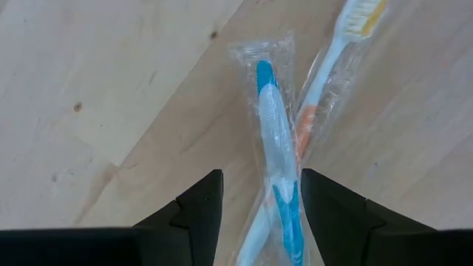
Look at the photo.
Tell me the distance from the viewpoint to the toothbrush seen at 276,136.
Answer: The toothbrush seen at 276,136 sits 11.7 centimetres from the camera.
How much left-right adjustment before the fingers are lined up with the toothbrush seen at 276,136?
Answer: To line the gripper up with the toothbrush seen at 276,136, it needs to move 0.8 centimetres right.
Vertically, in the gripper's view, how far is the toothbrush seen at 276,136 from the jaws' center line?
Answer: Seen from the wrist camera, the toothbrush seen at 276,136 sits off the gripper axis vertically, at 1.5 centimetres up.
